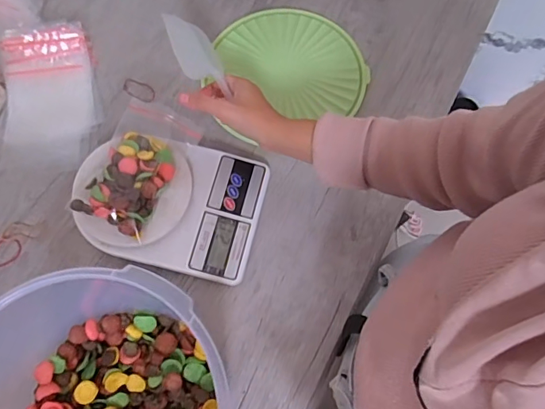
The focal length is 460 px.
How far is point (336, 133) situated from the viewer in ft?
1.457

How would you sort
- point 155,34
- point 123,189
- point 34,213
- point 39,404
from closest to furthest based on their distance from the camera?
point 39,404 < point 123,189 < point 34,213 < point 155,34

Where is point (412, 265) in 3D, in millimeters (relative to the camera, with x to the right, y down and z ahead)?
(122, 53, 402)

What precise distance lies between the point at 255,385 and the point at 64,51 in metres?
0.488

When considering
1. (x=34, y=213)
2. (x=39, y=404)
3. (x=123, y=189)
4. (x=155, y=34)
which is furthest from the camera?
(x=155, y=34)

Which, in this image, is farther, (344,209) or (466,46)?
(466,46)

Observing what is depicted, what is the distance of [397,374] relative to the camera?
0.337 metres

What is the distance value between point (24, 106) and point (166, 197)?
24.3 centimetres

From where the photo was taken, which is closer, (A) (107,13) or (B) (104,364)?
(B) (104,364)

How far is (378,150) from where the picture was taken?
1.420ft

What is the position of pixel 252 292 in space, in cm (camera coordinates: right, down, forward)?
(-2.2, 9.9, 51.5)

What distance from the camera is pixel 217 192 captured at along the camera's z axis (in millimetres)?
533

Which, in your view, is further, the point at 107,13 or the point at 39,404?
the point at 107,13

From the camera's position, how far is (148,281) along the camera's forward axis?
337mm

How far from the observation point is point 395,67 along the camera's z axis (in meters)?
0.626

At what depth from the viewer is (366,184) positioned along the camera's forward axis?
0.449 m

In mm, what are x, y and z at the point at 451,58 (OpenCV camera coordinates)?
(243, -198, 627)

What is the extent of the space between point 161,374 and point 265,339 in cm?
11.8

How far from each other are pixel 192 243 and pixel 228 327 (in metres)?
0.101

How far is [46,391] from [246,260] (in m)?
0.230

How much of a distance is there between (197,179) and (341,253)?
0.633 ft

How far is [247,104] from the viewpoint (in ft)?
1.566

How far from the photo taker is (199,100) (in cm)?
46.7
